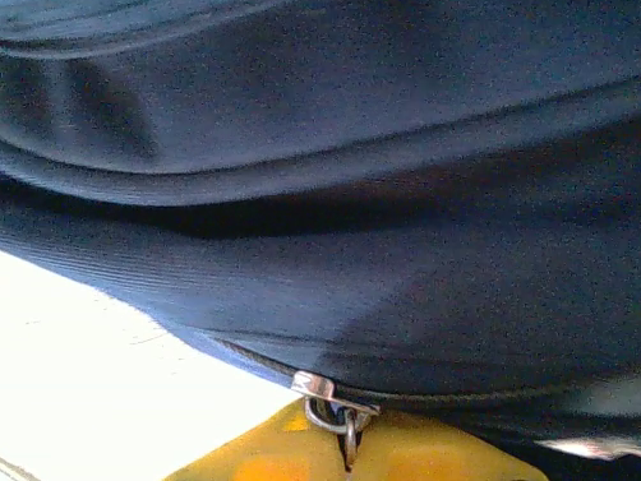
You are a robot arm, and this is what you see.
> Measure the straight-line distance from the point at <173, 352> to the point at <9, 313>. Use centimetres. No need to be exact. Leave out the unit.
8
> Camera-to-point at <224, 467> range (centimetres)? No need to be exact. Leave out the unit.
7
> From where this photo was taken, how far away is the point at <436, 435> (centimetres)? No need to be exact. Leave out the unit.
7
